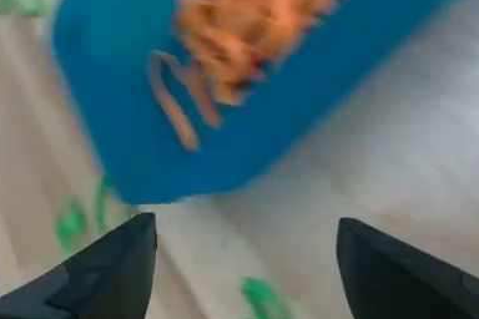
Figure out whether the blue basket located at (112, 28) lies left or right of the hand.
left
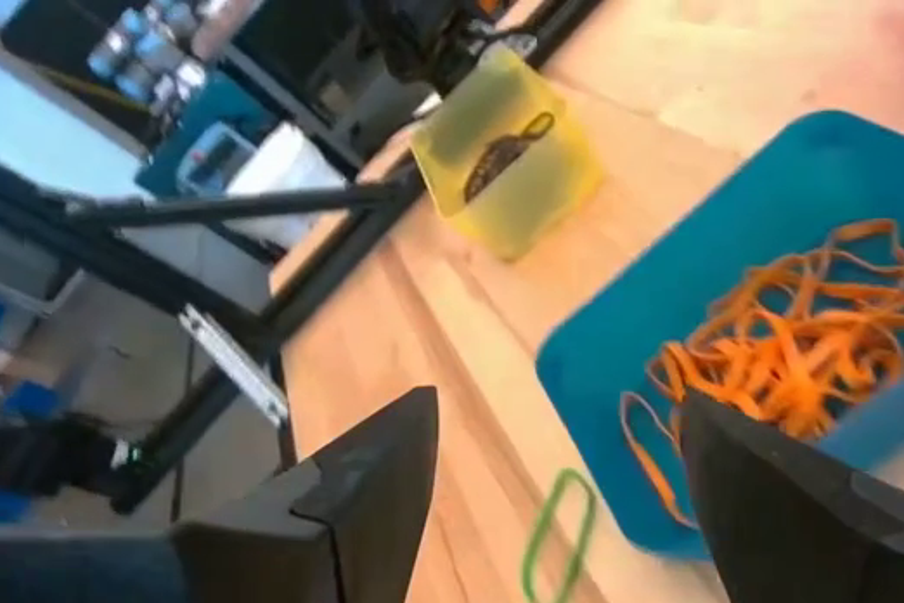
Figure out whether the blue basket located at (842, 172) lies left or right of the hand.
right
